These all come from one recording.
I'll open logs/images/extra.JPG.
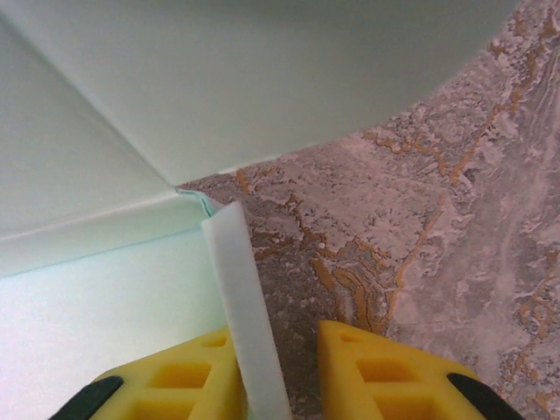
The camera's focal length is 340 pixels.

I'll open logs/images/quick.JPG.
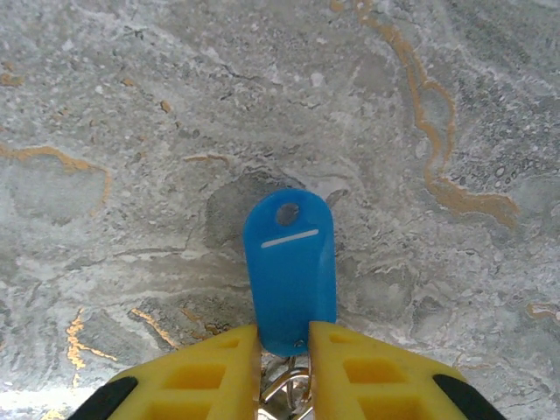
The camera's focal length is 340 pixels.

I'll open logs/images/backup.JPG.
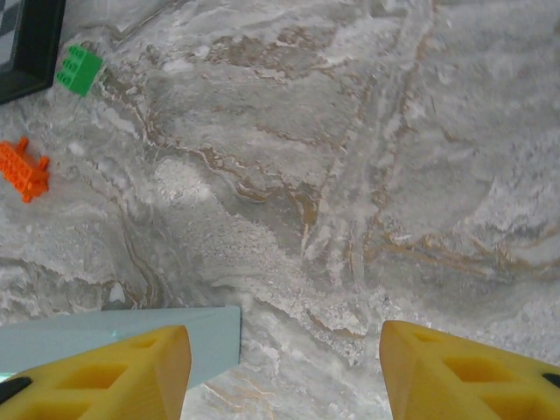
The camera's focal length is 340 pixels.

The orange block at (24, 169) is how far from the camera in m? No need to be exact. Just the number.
0.39
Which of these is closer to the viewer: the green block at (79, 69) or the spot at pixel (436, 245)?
spot at pixel (436, 245)
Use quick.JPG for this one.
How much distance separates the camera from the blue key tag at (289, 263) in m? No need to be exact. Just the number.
0.08
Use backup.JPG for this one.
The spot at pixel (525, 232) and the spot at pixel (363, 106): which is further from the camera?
spot at pixel (363, 106)
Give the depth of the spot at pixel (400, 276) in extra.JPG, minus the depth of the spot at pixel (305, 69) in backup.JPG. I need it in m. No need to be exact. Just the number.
-0.16
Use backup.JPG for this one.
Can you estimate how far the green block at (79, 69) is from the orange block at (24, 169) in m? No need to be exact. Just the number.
0.13
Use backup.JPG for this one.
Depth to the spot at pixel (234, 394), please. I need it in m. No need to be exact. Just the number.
0.24
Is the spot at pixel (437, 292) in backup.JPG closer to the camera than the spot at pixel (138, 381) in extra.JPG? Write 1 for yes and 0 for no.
0
